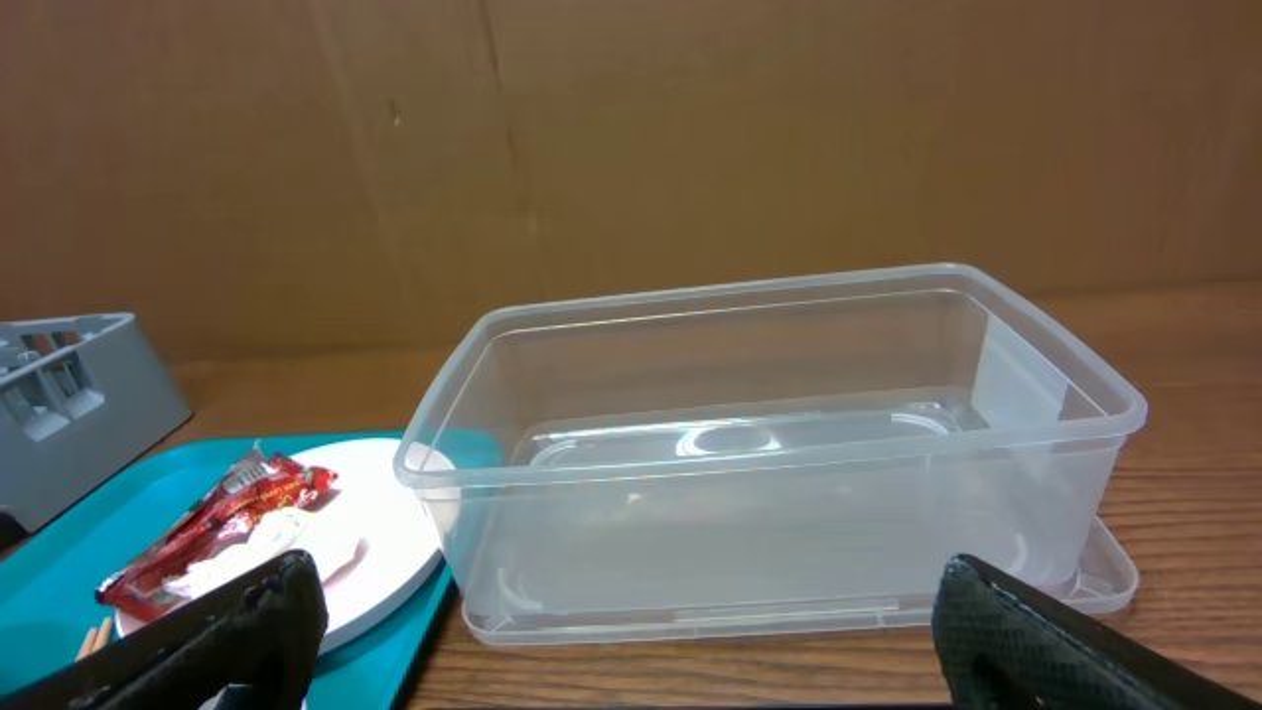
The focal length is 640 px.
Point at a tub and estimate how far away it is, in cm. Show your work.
Pixel: (791, 454)
Edge pixels: (402, 484), (1135, 430)
Size in the image = √((1135 - 402)² + (484 - 430)²) = 735 px
True size ≈ 29.6 cm
Depth = focal length × true size / size in the image = 640 × 29.6 / 735 = 25.8 cm
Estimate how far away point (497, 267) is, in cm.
63.0
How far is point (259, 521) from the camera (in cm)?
38.4
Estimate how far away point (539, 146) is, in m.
0.570
